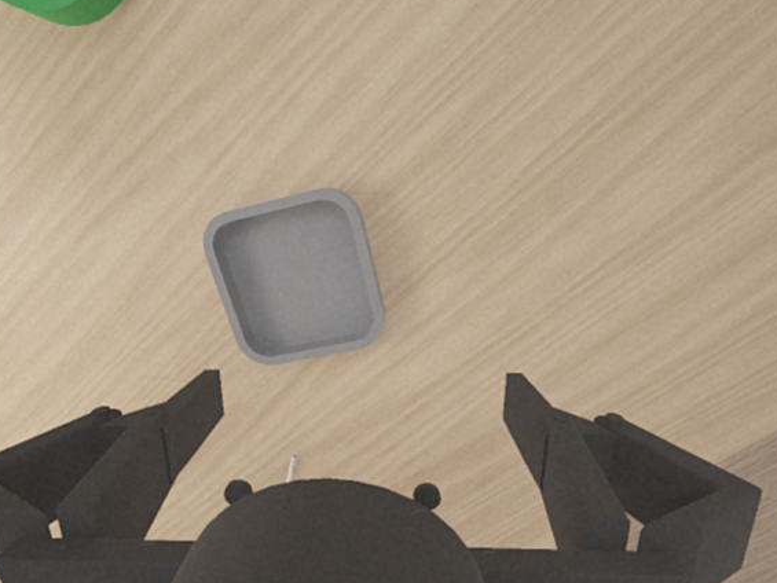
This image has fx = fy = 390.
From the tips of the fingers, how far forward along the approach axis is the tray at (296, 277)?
14.4 cm
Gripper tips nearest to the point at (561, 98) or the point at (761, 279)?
the point at (561, 98)
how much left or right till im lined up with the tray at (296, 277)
left: 5.8 cm
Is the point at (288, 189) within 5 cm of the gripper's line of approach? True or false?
false
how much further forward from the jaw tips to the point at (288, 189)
14.5 cm
